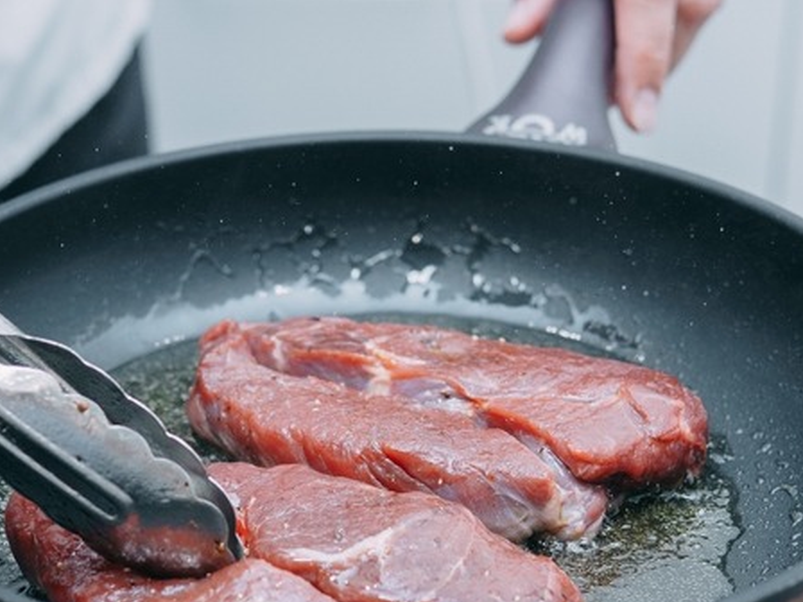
Q: how big is the raw steak at x=450, y=414 lengthwise
(in centimetres) Tell me briefly.
A: Estimated 13.9 centimeters.
Q: Which is farther from the spot the photo was taken from, the metal tongs at x=18, y=396 or the raw steak at x=450, y=414? Answer in a sentence.
A: The farther one is the raw steak.
Q: Work out how far the raw steak at x=450, y=414 is from the metal tongs at x=18, y=396. (in centimetres) Tell me briefly.
A: Just about 15.8 centimeters.
